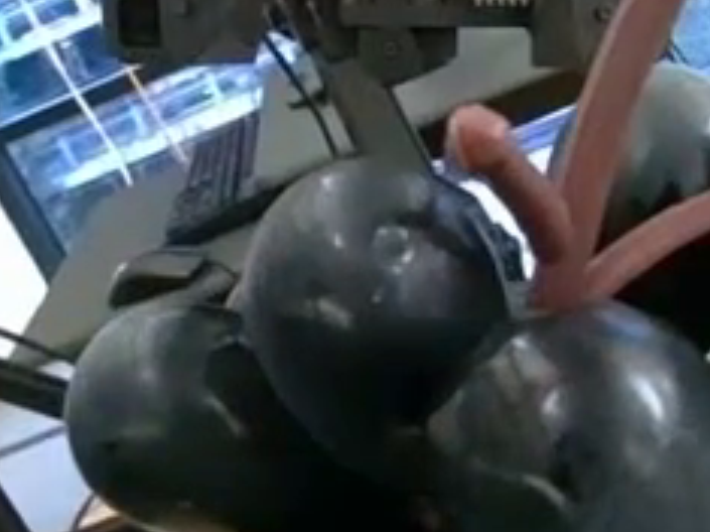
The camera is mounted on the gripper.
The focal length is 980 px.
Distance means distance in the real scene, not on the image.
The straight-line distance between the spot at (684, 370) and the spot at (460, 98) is 958 millimetres.
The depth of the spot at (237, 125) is 1511 millimetres.
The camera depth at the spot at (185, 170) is 1426 millimetres.
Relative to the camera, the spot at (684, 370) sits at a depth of 70 millimetres.
